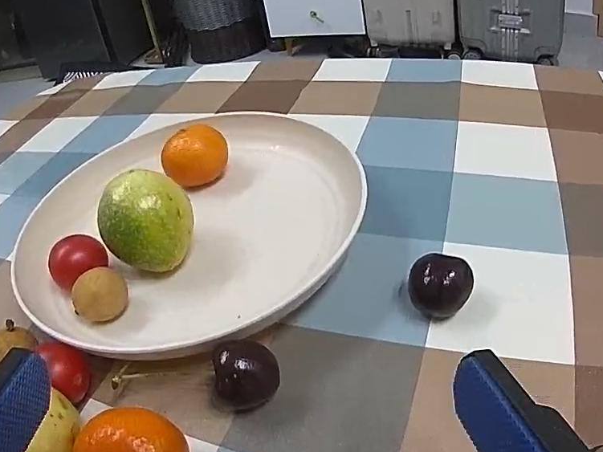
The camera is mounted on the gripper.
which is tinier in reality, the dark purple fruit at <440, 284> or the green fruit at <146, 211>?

The dark purple fruit.

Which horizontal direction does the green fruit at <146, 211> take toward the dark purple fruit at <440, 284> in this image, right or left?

Right.

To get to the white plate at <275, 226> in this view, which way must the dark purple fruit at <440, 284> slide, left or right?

Left.

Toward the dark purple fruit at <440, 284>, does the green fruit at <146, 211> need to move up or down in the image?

Down.

